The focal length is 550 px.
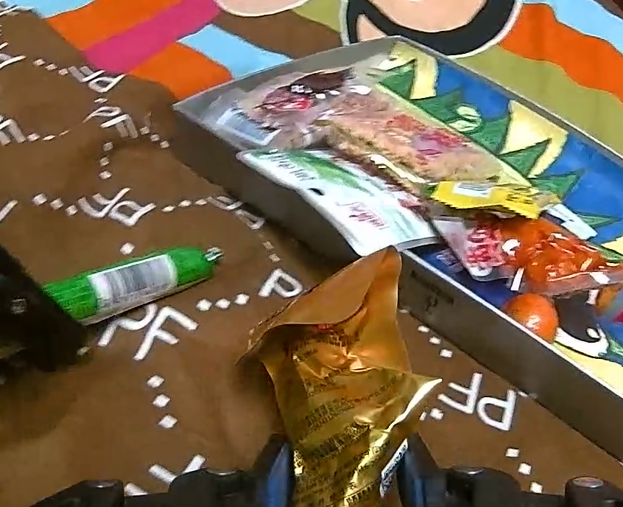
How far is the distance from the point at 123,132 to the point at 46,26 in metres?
0.130

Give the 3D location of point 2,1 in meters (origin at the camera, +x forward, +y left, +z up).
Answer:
(0.330, 0.228, 0.191)

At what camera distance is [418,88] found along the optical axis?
454mm

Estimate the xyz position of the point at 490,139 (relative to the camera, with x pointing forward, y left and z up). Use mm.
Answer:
(419, -141, 93)

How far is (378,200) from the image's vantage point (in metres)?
0.270

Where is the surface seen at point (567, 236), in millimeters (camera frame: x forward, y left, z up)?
(260, -130, 11)

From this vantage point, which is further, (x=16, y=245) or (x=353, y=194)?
(x=353, y=194)

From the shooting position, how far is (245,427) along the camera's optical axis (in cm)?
18.4

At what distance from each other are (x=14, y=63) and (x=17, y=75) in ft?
0.039

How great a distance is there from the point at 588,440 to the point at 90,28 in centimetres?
41.5

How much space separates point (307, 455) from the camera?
0.406 ft

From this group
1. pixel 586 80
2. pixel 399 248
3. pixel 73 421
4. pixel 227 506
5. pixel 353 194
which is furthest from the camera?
pixel 586 80

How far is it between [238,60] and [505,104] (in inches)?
8.74

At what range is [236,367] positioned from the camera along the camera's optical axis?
20.3 cm

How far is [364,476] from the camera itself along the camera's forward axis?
4.50 inches

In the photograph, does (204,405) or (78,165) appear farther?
(78,165)

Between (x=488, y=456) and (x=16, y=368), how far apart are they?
0.179 m

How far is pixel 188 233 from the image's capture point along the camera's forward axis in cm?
25.8

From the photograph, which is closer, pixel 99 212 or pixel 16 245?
pixel 16 245

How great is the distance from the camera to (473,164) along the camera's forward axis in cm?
32.4

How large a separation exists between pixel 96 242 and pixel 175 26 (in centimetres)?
26.8

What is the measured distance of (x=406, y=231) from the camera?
0.260 meters

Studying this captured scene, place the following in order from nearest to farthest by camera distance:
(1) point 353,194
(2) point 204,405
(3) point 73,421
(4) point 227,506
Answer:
1. (4) point 227,506
2. (3) point 73,421
3. (2) point 204,405
4. (1) point 353,194
